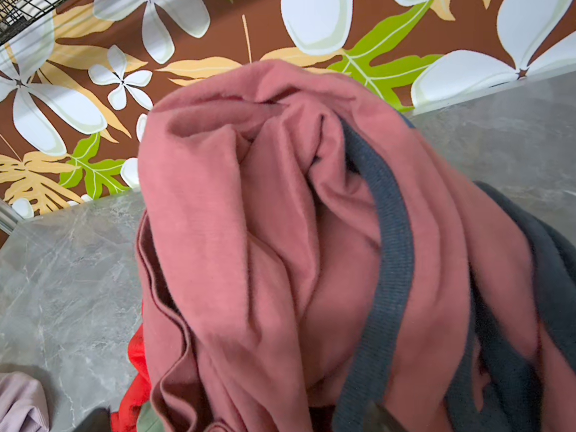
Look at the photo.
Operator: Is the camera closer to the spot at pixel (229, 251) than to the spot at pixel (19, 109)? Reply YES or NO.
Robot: YES.
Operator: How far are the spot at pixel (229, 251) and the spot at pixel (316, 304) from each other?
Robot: 4.9 cm.
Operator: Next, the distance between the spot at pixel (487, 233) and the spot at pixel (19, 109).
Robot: 67.3 cm.
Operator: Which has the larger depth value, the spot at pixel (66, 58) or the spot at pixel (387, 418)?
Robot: The spot at pixel (66, 58).
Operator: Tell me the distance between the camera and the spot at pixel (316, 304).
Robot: 15.9 cm.
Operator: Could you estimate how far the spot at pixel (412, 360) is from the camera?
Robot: 13.7 cm.
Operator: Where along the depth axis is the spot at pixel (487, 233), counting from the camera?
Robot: 16.8 cm.
